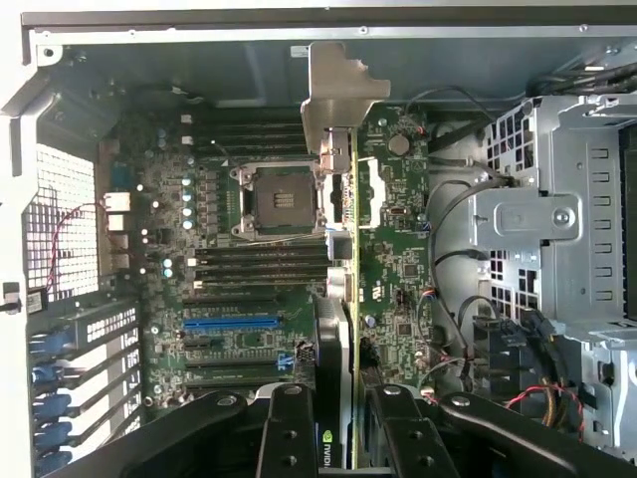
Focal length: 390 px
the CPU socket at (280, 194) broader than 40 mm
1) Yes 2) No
1) Yes

